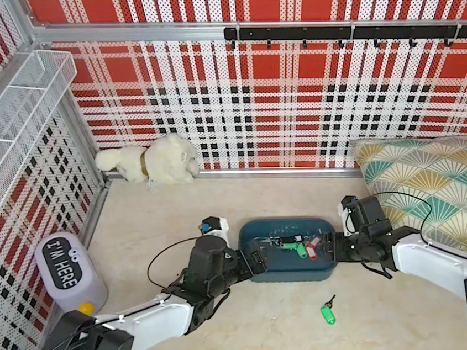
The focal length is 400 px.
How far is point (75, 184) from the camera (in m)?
1.149
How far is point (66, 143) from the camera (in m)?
1.101
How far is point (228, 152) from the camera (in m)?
1.255
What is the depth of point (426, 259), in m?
0.629
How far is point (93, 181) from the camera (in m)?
1.252
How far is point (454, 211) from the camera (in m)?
0.948
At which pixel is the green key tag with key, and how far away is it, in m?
(326, 309), 0.954 m
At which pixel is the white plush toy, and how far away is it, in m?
(169, 159), 1.141 m
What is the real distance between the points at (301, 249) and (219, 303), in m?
0.314
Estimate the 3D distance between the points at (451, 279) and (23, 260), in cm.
88.1
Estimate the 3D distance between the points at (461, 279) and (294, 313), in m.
0.467
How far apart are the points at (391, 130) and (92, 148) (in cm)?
87.7
